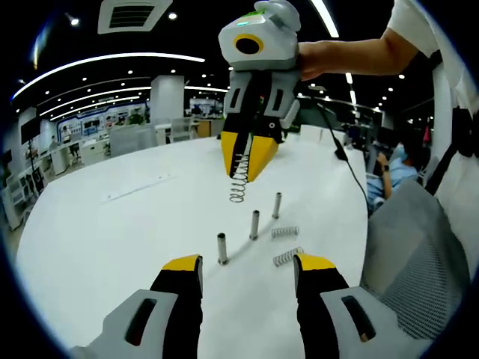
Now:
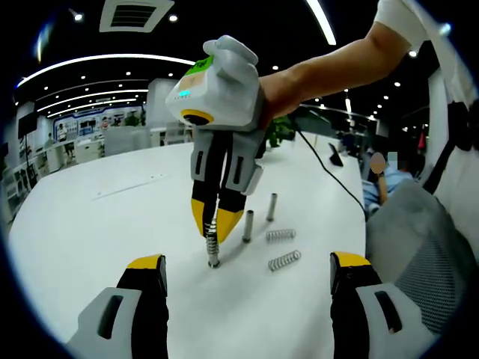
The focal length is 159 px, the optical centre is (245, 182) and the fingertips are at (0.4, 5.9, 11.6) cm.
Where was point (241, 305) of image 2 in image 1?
[248, 299]
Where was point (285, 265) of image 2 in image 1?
[289, 261]
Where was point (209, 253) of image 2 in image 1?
[219, 250]
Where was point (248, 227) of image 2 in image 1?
[254, 226]
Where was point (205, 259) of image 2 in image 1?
[215, 257]
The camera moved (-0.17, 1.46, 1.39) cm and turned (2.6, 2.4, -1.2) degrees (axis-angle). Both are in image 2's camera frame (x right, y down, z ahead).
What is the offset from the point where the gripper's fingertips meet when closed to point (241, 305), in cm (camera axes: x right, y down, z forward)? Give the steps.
Match in image 1: (248, 299)
Lens distortion: too large to triangulate
Depth by eye ≈ 14.7 cm
Right of the camera ≈ -0.5 cm
Down from the camera ≈ 14.7 cm
Offset = (right, down, depth) − fingertips = (-0.5, 14.7, 14.7) − (0.4, 5.9, 11.6) = (-0.9, 8.8, 3.1) cm
Between the fingers? no
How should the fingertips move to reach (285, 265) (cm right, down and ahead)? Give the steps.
Match in image 1: (289, 261)
Lens distortion: too large to triangulate
Depth by eye ≈ 21.2 cm
Right of the camera ≈ 6.1 cm
Down from the camera ≈ 12.6 cm
Offset = (right, down, depth) − fingertips = (6.1, 12.6, 21.2) − (0.4, 5.9, 11.6) = (5.7, 6.7, 9.6) cm
Between the fingers? no
